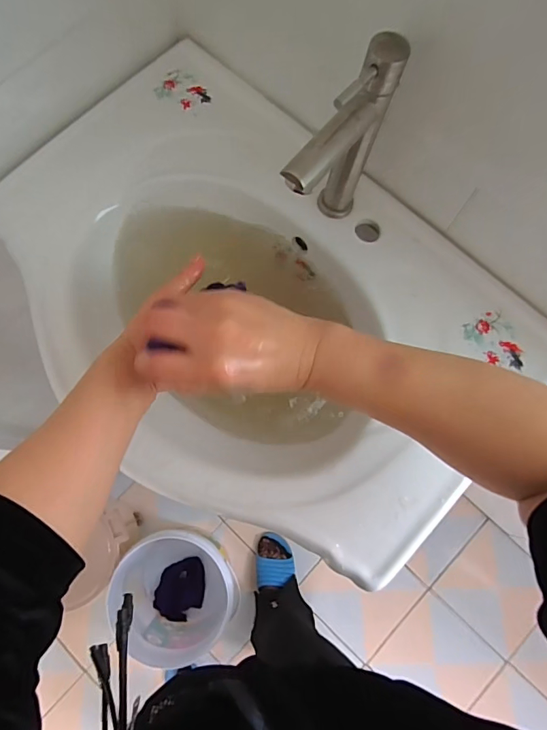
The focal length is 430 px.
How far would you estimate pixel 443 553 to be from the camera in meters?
1.098

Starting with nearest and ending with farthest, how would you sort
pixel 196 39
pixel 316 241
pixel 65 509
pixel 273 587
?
1. pixel 65 509
2. pixel 316 241
3. pixel 196 39
4. pixel 273 587

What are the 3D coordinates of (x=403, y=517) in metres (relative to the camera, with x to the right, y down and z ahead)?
(0.125, 0.146, 0.418)

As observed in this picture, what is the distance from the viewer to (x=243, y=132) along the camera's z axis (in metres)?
0.529

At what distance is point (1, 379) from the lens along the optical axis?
74.8cm

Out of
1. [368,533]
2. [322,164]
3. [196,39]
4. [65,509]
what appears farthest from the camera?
[196,39]

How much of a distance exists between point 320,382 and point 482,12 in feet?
1.674

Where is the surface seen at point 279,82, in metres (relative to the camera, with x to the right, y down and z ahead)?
(0.006, -0.329, 0.517)

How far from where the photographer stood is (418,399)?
0.285m

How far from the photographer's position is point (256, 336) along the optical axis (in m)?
0.282

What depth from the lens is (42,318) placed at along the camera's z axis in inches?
17.92

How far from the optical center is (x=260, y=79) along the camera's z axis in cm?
52.9

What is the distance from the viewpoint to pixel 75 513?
28.1 cm

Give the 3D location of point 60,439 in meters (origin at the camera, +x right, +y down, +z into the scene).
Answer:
(-0.147, 0.052, 0.293)

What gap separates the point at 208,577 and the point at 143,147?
0.975 m

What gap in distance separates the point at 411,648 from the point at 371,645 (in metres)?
0.106

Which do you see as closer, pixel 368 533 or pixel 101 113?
pixel 368 533

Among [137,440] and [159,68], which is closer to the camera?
[137,440]

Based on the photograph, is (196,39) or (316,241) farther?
(196,39)

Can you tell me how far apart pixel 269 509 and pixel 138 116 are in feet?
1.594

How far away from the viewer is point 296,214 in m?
0.514

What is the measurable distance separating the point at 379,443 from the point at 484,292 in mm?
200

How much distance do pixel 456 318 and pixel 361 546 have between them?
0.258 metres
